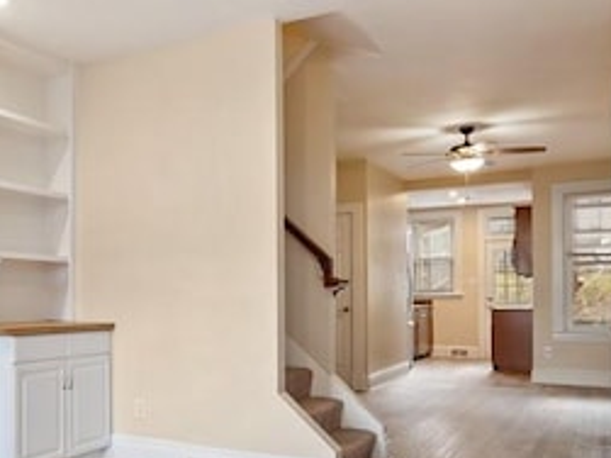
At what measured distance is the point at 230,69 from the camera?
4.24 meters

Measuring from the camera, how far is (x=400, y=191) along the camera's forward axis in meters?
10.1

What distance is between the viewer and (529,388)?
8492 millimetres

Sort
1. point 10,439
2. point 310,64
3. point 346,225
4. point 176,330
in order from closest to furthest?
point 10,439, point 176,330, point 310,64, point 346,225

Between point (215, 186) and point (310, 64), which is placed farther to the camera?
point (310, 64)

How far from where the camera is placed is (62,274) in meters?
4.54

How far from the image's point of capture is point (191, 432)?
410 cm

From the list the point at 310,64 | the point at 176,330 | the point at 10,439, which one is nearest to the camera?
the point at 10,439

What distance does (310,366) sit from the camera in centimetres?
485

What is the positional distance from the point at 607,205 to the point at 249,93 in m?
6.51

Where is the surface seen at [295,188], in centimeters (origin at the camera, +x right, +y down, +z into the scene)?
(-11, -28, 535)

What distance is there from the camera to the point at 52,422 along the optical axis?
12.4 feet

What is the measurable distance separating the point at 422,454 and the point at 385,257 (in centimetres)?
436

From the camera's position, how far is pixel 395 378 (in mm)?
9071

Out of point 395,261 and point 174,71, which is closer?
point 174,71

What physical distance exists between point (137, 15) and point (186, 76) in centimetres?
53

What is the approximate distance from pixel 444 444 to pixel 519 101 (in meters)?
2.98

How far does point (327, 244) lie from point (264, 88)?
1.50m

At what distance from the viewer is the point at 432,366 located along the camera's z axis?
1082cm

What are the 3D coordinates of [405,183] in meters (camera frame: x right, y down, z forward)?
(1.26, -0.57, 10.25)

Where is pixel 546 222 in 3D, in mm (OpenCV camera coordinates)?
(2818, -14, 9468)

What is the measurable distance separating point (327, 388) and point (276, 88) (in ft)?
6.58
